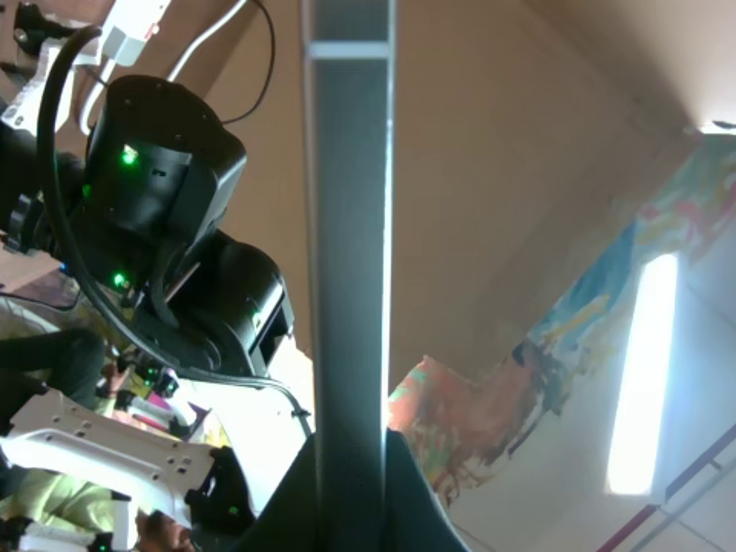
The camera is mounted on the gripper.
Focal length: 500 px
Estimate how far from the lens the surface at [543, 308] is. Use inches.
39.9 inches
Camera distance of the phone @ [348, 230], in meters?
0.054 meters
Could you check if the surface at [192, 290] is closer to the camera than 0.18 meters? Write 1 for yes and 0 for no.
0
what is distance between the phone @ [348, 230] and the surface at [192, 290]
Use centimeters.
25.2 centimeters
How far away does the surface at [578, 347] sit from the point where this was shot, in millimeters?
2671 millimeters
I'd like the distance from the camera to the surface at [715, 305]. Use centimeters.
243.6 centimeters
